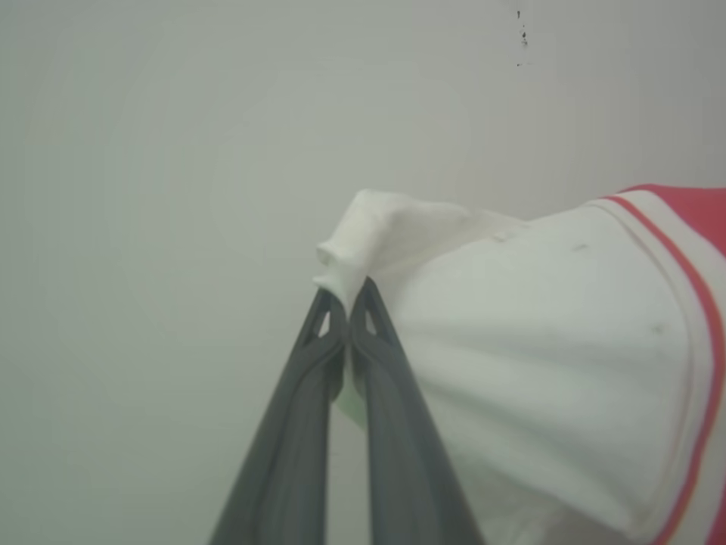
Question: What's the distance to the point at (x=572, y=60) from the camera position?
A) 27.8cm
B) 9.7cm
C) 13.8cm
D) 19.6cm
Answer: A)

Question: Has the pale plain wall seen at (x=107, y=189) got more than 60cm of space between it and the camera?
A) Yes
B) No
Answer: B)

Question: Find the distance between the point at (x=478, y=131) and the pale plain wall seen at (x=107, y=189).
A) 60.0cm
B) 35.8cm
C) 21.4cm
Answer: B)

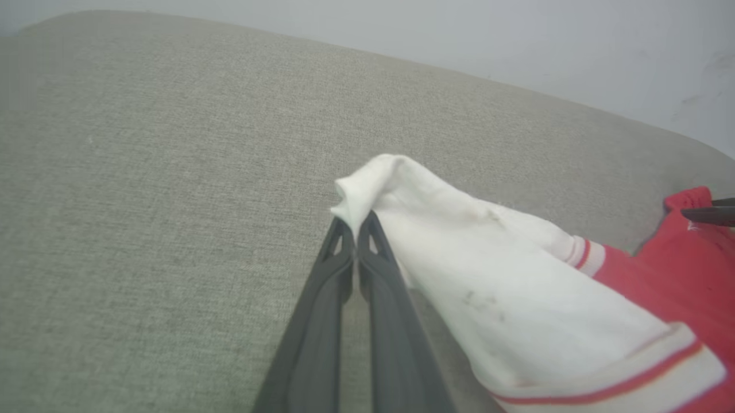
Question: What's the distance to the pale wall seen at (x=516, y=45) from the camera position?
A) 51.0cm
B) 27.3cm
Answer: A)

Question: Has the point at (x=572, y=39) got more than 100cm of space between it and the camera?
A) No
B) Yes
Answer: A)

Question: Find the distance between the point at (x=316, y=125) and the point at (x=127, y=204).
A) 8.0cm
B) 12.9cm
C) 5.0cm
Answer: B)

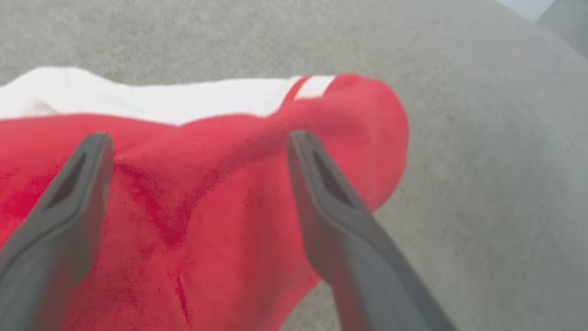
Question: What's the distance to the point at (x=15, y=192) from the camera position?
A) 11.8cm
B) 6.4cm
Answer: A)

Question: Has the point at (x=441, y=77) got more than 21cm of space between it and the camera?
A) Yes
B) No
Answer: A)

Question: Find the distance between the point at (x=15, y=192) and the point at (x=435, y=65).
A) 81.6cm
B) 15.7cm
C) 27.1cm
D) 47.1cm
Answer: C)

